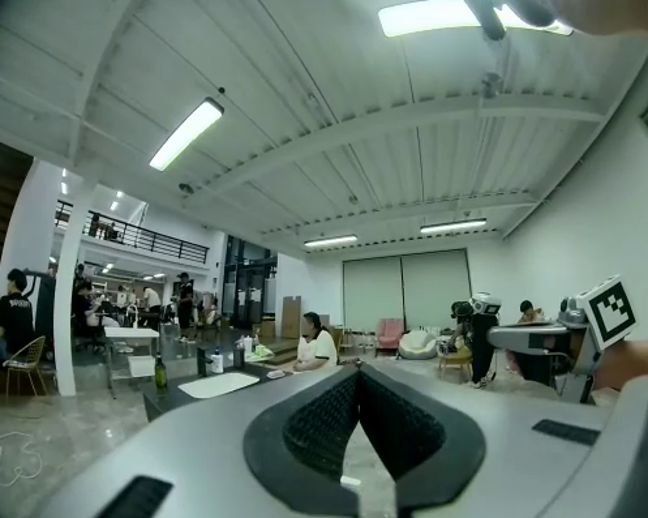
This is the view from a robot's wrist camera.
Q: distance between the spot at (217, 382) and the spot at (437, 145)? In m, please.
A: 2.82 m.
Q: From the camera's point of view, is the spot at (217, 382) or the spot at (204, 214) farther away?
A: The spot at (204, 214).
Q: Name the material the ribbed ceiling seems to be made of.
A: Corrugated metal, painted white
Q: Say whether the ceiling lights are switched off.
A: No, the ceiling lights are on.
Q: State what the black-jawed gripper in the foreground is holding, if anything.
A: The gripper isn't holding anything.
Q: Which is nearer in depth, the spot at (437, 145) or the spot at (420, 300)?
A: The spot at (437, 145).
